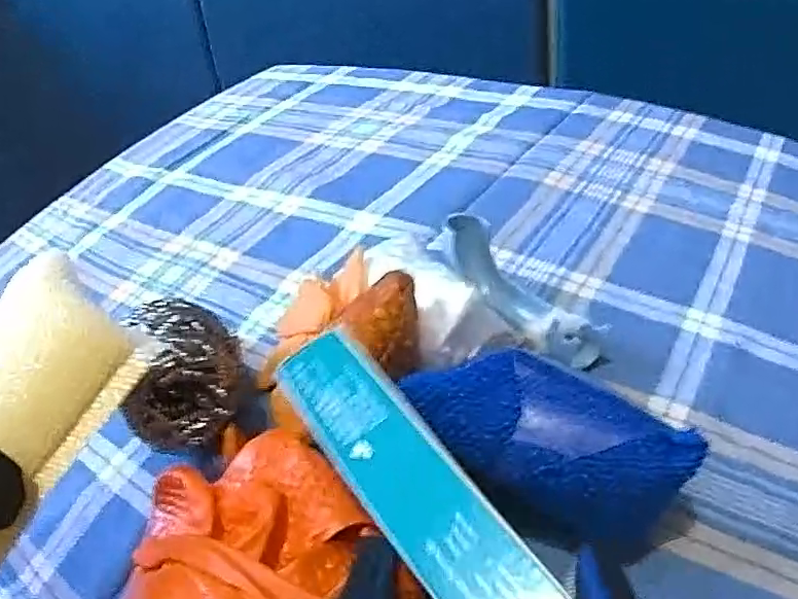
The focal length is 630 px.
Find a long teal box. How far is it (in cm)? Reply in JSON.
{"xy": [478, 570], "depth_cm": 11.1}
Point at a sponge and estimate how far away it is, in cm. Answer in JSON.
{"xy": [44, 365], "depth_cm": 11.9}
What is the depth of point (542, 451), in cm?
14.4
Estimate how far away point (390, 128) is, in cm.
34.1
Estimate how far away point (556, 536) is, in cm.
16.4
